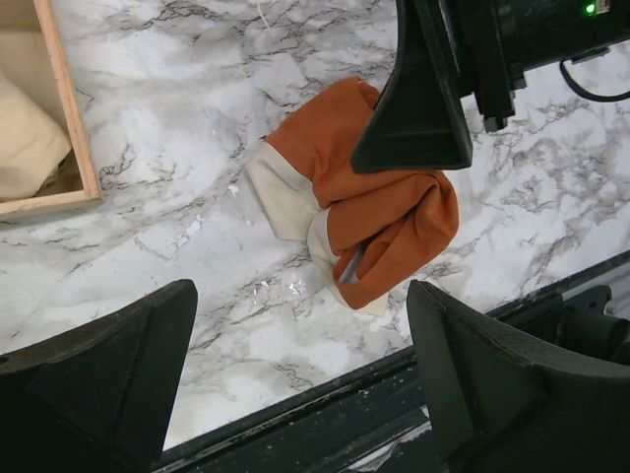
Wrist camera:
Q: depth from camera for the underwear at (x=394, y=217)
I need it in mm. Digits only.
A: 257
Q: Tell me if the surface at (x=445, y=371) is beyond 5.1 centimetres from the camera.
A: yes
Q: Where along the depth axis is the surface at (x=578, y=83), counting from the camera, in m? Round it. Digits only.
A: 0.47
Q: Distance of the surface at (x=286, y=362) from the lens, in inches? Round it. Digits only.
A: 13
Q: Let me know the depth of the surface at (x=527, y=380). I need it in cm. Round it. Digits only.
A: 7
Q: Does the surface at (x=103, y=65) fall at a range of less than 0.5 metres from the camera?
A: yes
